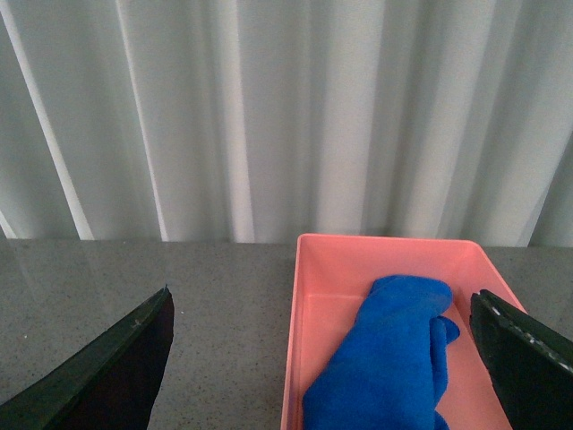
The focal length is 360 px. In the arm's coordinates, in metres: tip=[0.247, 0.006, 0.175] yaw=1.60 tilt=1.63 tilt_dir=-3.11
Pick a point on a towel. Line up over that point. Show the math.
Towel: pixel (394, 358)
Spot straight below the gripper: below the picture
Offset right in the picture ~ 0.102 m
Offset up in the picture ~ 0.193 m
Picture right, in the arm's axes = (cos(yaw), sin(yaw)) = (cos(1.60), sin(1.60)) = (-0.029, 1.000)
Picture up, in the arm's axes = (-sin(yaw), cos(yaw)) = (-1.000, -0.029)
Move = offset right * picture right + offset up * picture up = 0.102 * (-0.029, 1.000) + 0.193 * (-1.000, -0.029) = (-0.196, 0.096) m
New position = tip + move = (0.247, 0.006) + (-0.196, 0.096) = (0.051, 0.102) m
Length of the move = sqrt((-0.196)**2 + 0.096**2) = 0.218 m
Lined up before moving (within 0.02 m)? 0.218 >= 0.02, so no
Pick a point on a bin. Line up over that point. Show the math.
Bin: pixel (309, 260)
Spot straight below the gripper: below the picture
Offset right in the picture ~ 0.019 m
Offset up in the picture ~ 0.358 m
Picture right, in the arm's axes = (cos(yaw), sin(yaw)) = (cos(1.60), sin(1.60)) = (-0.029, 1.000)
Picture up, in the arm's axes = (-sin(yaw), cos(yaw)) = (-1.000, -0.029)
Move = offset right * picture right + offset up * picture up = 0.019 * (-0.029, 1.000) + 0.358 * (-1.000, -0.029) = (-0.359, 0.009) m
New position = tip + move = (0.247, 0.006) + (-0.359, 0.009) = (-0.112, 0.015) m
Length of the move = sqrt((-0.359)**2 + 0.009**2) = 0.359 m
Lined up before moving (within 0.02 m)? 0.359 >= 0.02, so no
